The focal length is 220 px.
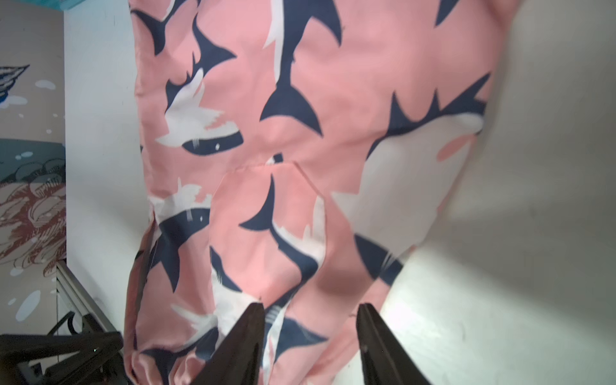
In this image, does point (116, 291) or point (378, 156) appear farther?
point (116, 291)

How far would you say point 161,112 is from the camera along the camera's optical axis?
0.684 feet

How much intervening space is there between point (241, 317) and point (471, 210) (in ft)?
0.39

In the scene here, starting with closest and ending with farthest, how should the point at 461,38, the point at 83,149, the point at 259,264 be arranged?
the point at 461,38, the point at 259,264, the point at 83,149

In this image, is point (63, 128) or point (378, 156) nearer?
point (378, 156)

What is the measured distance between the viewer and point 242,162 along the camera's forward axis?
0.17m

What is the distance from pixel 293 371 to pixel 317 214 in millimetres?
93

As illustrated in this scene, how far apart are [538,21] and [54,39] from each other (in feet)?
2.40

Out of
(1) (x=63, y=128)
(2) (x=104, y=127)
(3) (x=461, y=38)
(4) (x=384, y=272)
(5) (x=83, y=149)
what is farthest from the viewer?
(1) (x=63, y=128)

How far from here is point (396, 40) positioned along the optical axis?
0.356 feet

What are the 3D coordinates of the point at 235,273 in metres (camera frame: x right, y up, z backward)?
(-0.057, -0.060, -0.169)

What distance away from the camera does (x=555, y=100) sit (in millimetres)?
95

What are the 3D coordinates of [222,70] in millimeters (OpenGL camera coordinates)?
(-67, 88, -169)

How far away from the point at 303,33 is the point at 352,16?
3.2 cm

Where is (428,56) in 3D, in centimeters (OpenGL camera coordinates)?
(5.8, 6.1, -10.4)

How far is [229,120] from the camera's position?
0.17m

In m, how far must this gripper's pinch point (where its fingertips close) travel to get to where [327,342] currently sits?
0.05

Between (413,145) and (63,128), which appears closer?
(413,145)

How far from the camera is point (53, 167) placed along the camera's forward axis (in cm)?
47.5

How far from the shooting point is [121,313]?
34.7cm

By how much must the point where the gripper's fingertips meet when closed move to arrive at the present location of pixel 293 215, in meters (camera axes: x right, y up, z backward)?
(-0.010, 0.035, -0.050)

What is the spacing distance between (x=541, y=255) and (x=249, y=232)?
166mm

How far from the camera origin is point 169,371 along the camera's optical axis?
181 millimetres

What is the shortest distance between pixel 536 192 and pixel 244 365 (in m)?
0.14

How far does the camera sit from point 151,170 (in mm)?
216

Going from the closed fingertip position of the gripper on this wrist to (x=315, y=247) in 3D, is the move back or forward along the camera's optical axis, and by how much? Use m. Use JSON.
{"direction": "forward", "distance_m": 0.043}

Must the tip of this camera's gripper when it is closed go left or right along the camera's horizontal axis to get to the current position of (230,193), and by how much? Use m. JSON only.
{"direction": "left", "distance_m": 0.064}
